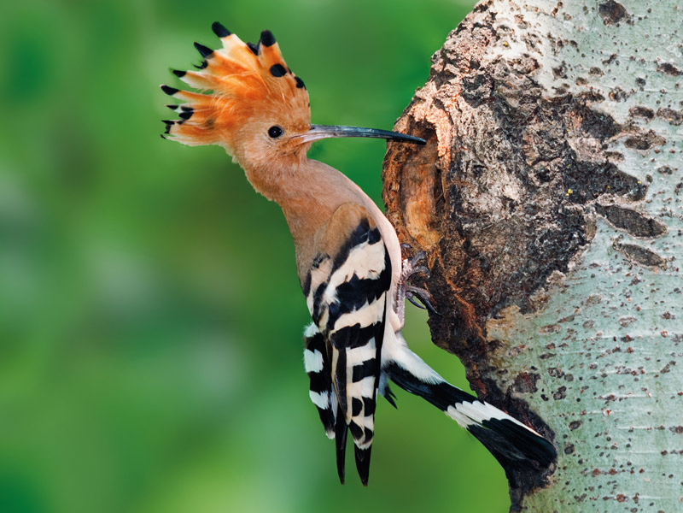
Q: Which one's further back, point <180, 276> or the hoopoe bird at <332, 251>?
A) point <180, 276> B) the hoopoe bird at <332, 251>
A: A
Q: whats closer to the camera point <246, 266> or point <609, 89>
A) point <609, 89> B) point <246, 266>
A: A
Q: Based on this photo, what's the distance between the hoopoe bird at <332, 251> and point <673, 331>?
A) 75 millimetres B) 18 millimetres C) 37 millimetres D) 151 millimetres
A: D
